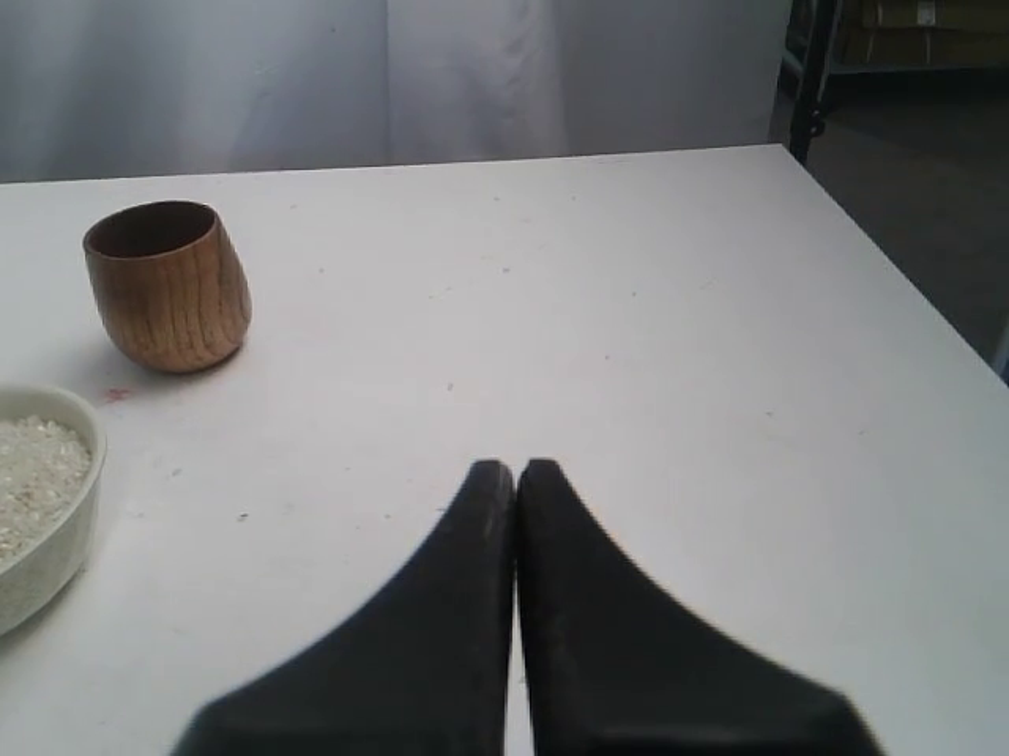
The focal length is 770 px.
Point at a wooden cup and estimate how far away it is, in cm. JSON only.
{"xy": [169, 287], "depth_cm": 41.0}
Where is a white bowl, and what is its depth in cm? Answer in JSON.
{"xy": [43, 567], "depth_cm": 29.9}
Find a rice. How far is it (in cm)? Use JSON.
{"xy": [43, 455], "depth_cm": 33.1}
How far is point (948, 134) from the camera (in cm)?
262.5
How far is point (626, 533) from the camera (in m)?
0.35
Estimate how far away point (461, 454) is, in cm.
39.5
